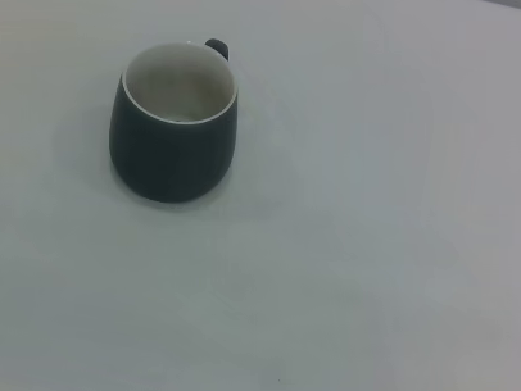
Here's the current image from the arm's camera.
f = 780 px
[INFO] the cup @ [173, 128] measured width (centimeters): 8.8
